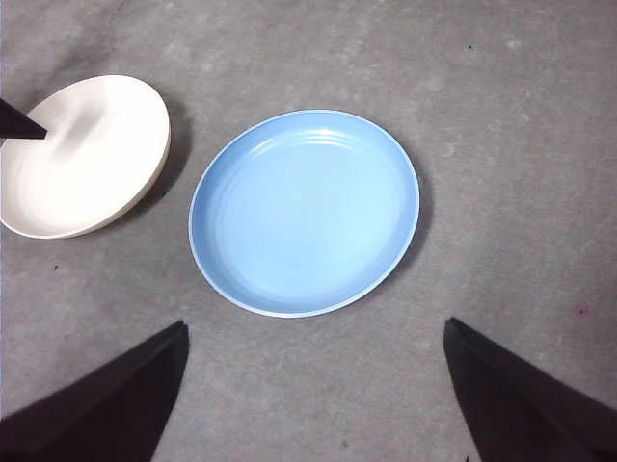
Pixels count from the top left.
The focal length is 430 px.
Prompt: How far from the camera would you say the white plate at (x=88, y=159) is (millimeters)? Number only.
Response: 453

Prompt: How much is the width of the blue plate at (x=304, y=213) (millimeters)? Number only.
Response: 197

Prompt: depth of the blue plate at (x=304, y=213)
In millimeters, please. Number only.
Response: 388

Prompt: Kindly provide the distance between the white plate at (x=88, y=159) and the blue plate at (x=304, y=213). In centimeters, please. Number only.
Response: 24.2

